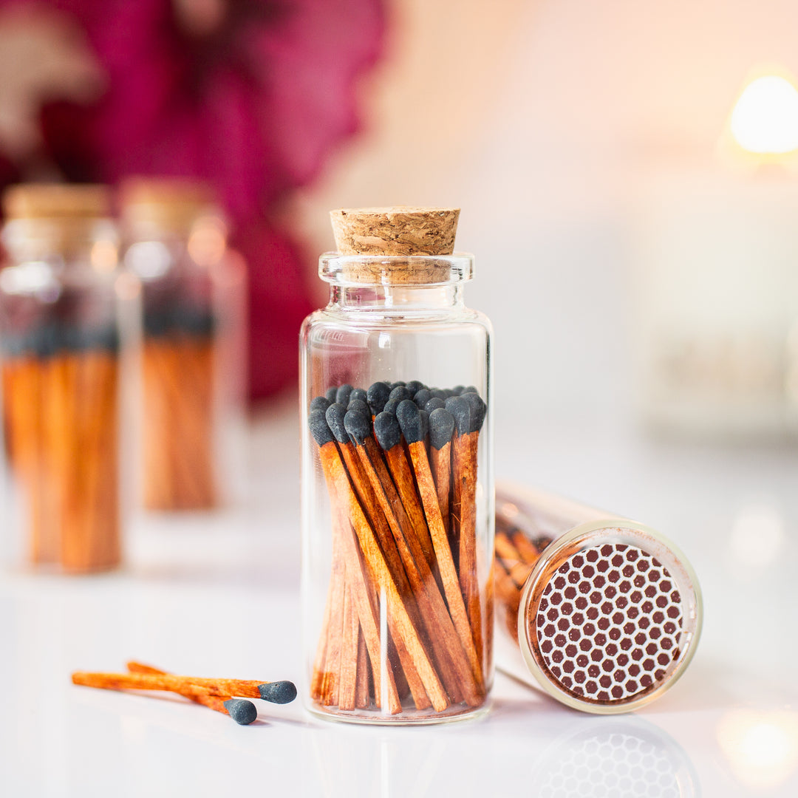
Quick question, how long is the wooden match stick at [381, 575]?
At full length, the wooden match stick at [381, 575] measures close to 4.7 centimetres.
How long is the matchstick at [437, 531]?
The estimated length of the matchstick at [437, 531] is 4.7 centimetres.
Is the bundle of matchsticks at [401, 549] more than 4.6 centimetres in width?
no
